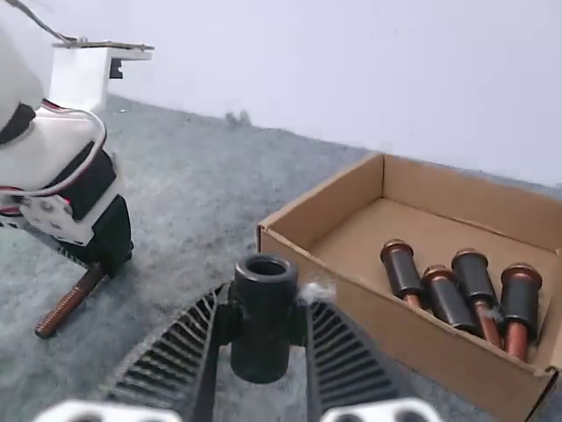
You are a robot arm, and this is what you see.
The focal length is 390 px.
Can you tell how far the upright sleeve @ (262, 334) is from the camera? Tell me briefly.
Somewhere near 107 millimeters.
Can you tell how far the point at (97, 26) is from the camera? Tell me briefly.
Somewhere near 569 millimeters.
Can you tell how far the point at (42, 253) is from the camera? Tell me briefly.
Somewhere near 270 millimeters.
